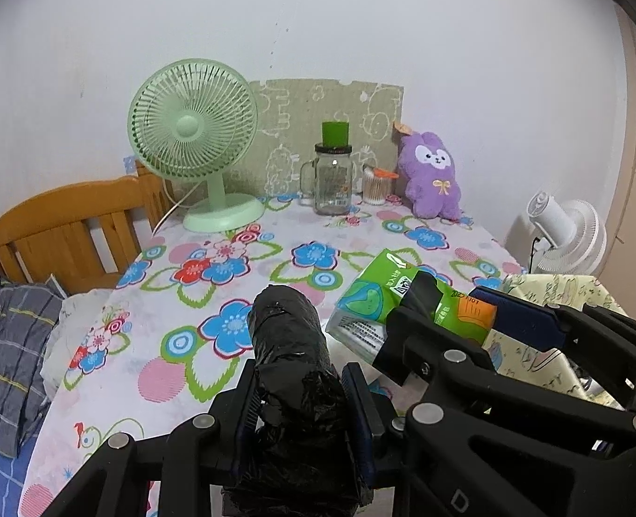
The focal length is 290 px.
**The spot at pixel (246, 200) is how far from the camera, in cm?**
The spot at pixel (246, 200) sits about 59.9 cm away.

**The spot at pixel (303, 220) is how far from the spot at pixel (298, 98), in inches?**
Looks like 11.3 in.

